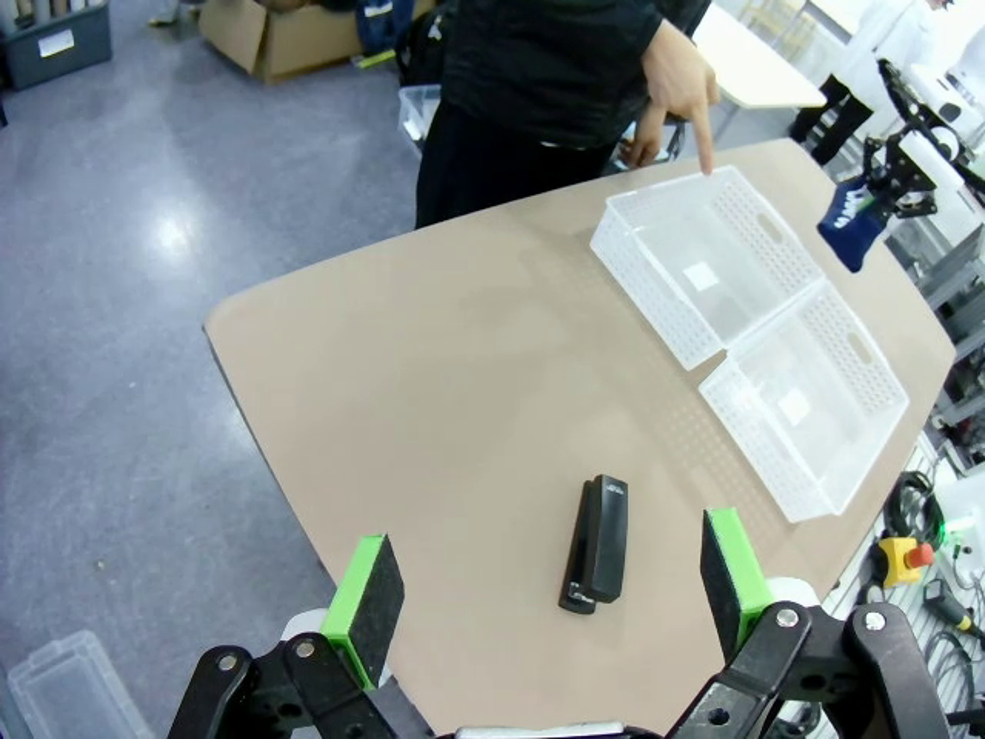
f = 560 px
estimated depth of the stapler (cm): 43.4
